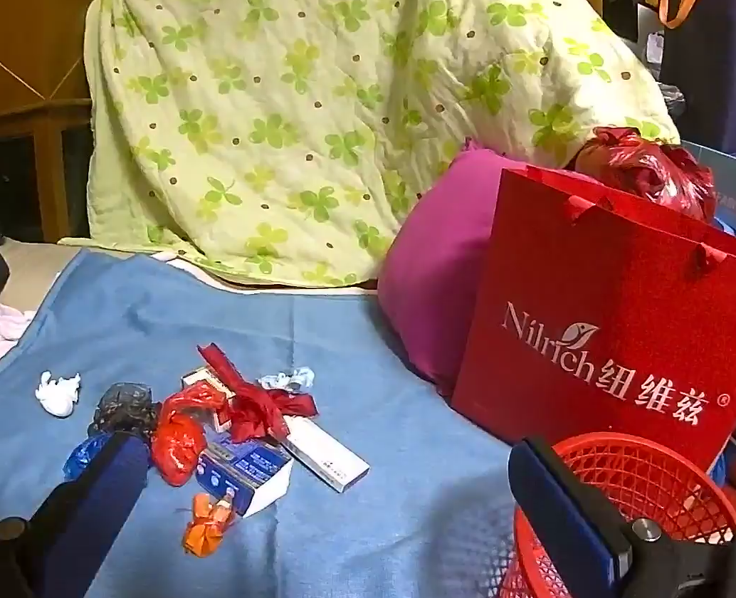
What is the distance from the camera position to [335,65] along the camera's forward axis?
3.387 ft

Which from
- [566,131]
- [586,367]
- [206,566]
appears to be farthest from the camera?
[566,131]

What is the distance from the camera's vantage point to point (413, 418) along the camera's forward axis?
0.562 m

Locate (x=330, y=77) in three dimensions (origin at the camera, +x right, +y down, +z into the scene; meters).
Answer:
(-0.087, -0.578, 1.040)

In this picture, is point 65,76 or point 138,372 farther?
point 65,76

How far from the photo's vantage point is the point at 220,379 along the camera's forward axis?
524mm

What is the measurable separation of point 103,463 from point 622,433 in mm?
458

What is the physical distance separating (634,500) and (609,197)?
333mm

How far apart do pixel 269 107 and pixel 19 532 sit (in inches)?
45.46

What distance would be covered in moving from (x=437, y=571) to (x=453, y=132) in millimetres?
810

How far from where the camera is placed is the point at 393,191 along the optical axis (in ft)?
3.534

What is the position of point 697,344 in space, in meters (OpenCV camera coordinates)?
(0.304, 0.040, 0.315)

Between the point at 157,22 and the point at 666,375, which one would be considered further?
the point at 157,22

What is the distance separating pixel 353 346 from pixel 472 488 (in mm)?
338

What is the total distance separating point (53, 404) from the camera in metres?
0.458

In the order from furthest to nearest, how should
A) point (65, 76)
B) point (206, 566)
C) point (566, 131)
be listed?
point (65, 76) > point (566, 131) > point (206, 566)

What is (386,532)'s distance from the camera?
0.388 metres

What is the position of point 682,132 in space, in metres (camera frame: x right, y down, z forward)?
(0.574, -0.296, 0.596)

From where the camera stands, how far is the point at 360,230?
1074 millimetres

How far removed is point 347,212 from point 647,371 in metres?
0.841

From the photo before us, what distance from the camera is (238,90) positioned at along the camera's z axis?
3.379ft

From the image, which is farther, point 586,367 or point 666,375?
point 586,367

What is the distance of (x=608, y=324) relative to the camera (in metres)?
0.366
